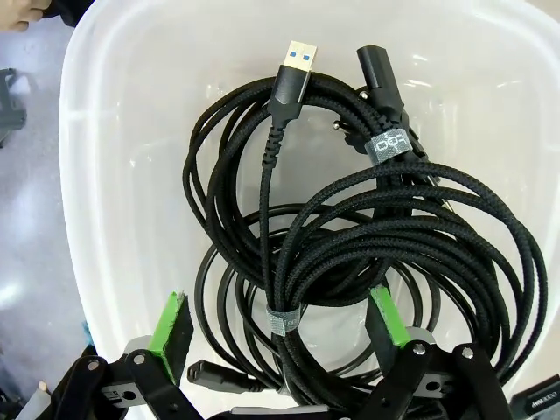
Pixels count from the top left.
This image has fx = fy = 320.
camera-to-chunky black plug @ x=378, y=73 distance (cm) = 12.8
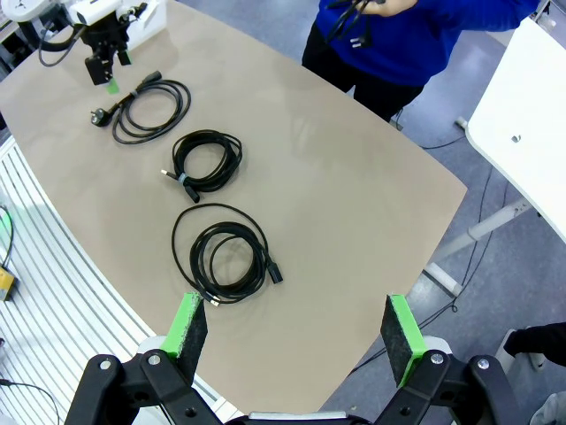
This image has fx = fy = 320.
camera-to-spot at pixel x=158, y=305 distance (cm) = 48.3
